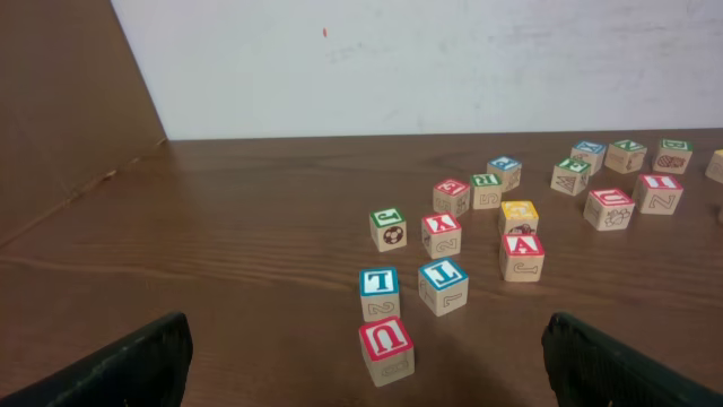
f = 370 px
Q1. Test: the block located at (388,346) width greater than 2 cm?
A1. yep

